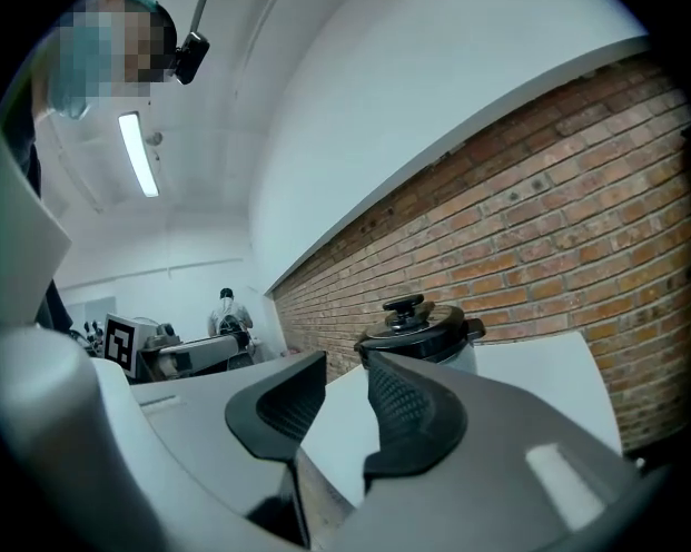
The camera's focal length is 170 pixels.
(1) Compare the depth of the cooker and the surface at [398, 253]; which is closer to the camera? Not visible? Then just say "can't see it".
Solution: the cooker
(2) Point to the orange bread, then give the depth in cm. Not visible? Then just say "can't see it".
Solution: can't see it
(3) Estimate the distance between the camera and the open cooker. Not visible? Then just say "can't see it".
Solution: can't see it
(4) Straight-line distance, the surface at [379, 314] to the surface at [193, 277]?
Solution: 282 centimeters
